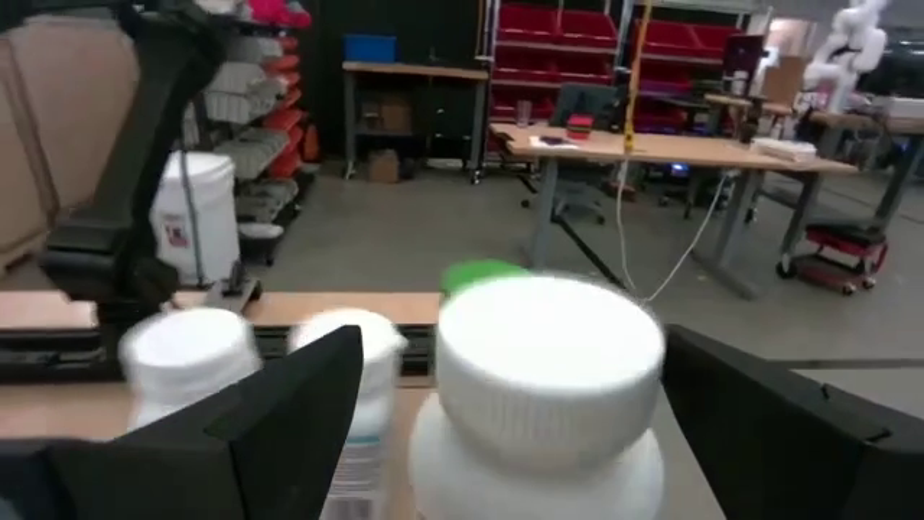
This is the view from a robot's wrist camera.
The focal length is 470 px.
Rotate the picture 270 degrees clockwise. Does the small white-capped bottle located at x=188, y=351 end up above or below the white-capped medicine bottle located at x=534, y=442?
below
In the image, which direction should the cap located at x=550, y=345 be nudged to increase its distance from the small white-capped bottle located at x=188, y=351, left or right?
right
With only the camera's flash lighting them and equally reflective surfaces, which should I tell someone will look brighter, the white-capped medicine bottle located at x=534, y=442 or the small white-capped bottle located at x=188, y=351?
the white-capped medicine bottle
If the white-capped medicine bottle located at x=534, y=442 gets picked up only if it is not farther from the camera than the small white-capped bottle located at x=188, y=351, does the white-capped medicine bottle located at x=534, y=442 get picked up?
yes
